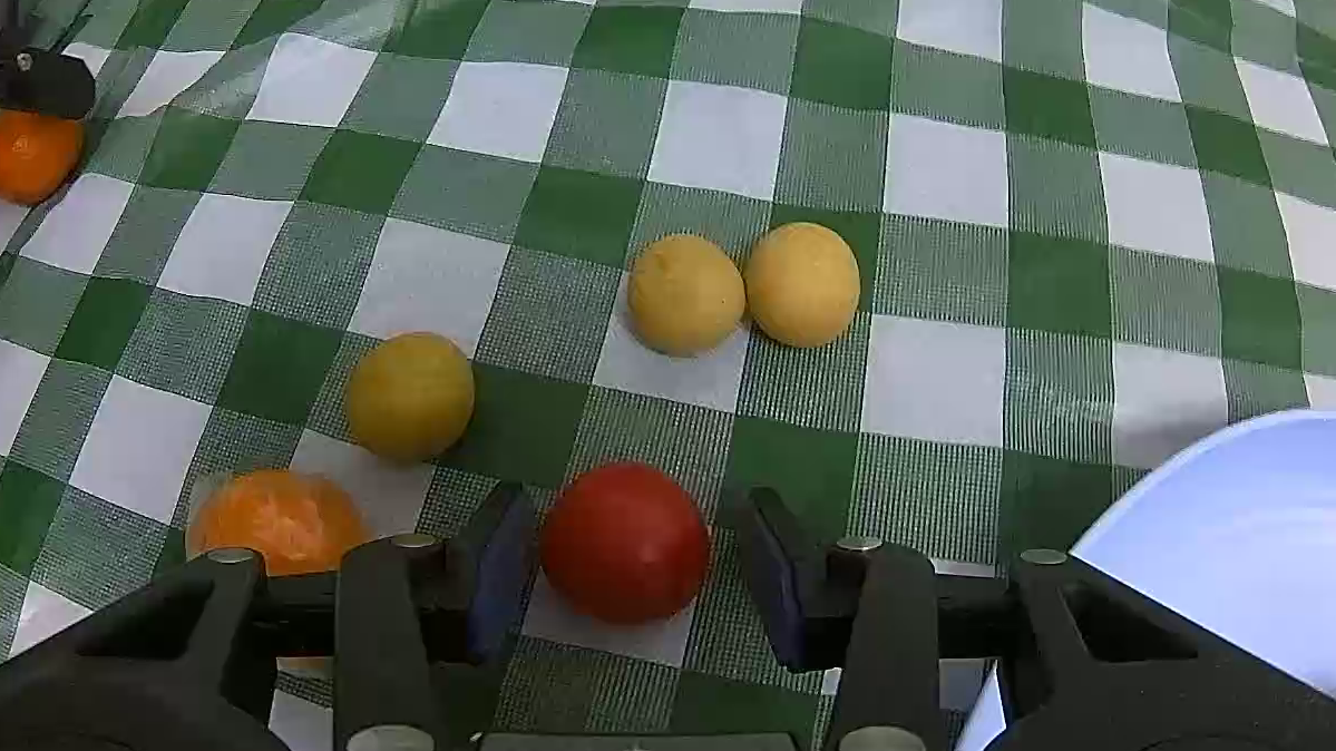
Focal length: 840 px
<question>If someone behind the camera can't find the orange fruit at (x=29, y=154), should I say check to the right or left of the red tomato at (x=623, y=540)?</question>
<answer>left</answer>
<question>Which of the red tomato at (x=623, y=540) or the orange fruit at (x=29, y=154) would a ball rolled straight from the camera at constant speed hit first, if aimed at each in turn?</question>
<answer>the red tomato</answer>
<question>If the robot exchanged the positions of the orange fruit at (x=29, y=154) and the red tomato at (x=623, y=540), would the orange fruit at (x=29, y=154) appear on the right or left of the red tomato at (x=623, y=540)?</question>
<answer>right</answer>
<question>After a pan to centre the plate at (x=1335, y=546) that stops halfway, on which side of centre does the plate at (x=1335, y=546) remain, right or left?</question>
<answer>right</answer>
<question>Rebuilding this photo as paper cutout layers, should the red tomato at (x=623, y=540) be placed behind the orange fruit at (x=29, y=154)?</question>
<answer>no</answer>
